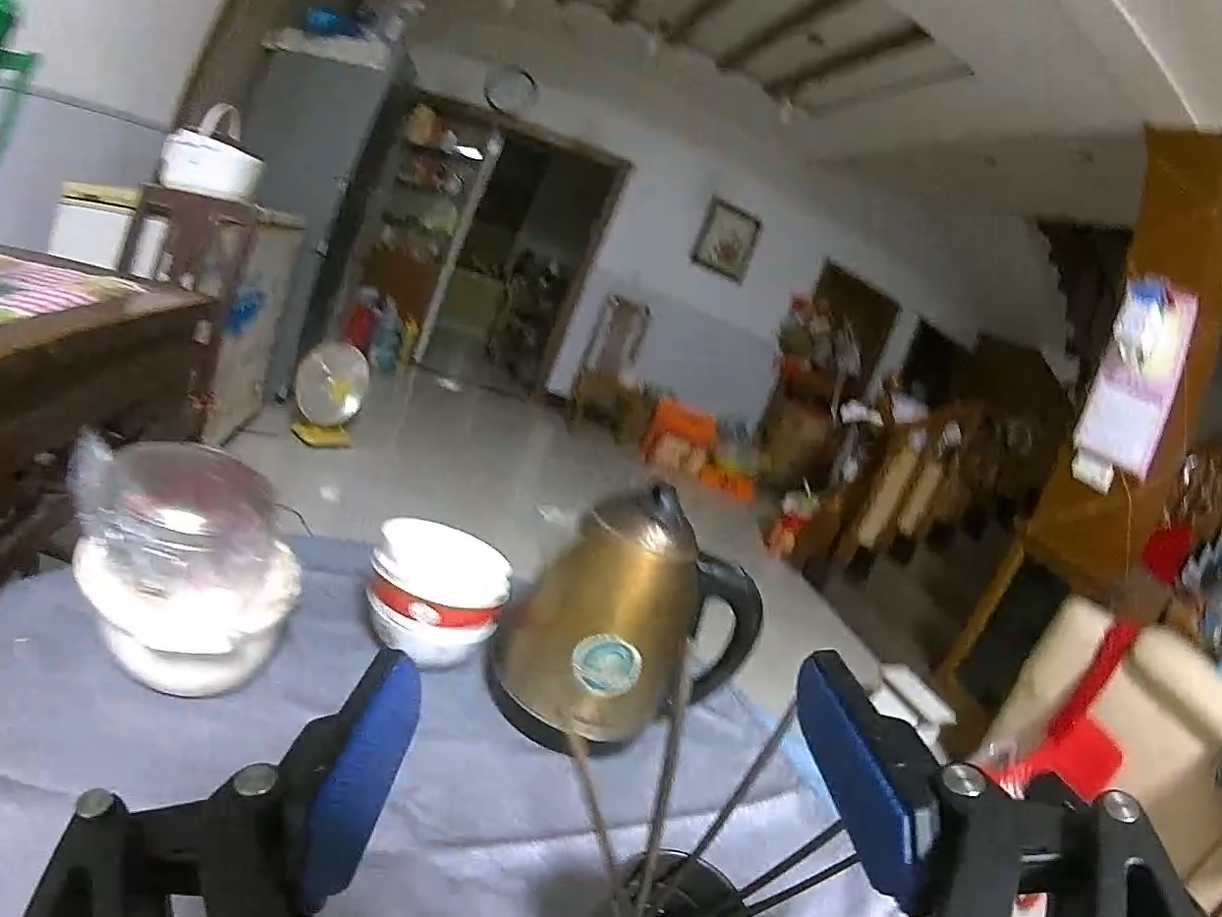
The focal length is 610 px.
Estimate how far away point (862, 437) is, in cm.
310.7
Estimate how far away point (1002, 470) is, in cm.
326.6
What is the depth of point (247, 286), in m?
1.674
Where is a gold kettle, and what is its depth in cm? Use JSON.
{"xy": [591, 652], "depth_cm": 47.0}
